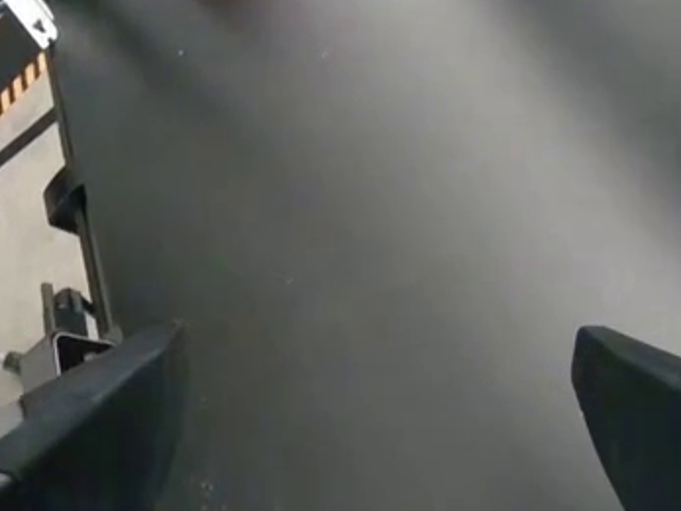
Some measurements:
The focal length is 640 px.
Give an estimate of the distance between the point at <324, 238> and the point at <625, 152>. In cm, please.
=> Just about 13.7 cm.
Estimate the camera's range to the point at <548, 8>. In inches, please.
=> Depth: 11.6 in.
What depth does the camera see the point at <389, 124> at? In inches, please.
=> It's 12.4 in away.
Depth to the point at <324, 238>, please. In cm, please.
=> The depth is 30.9 cm.
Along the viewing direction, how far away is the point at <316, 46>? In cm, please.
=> Its depth is about 35.6 cm.
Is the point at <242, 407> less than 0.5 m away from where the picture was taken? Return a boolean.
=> true
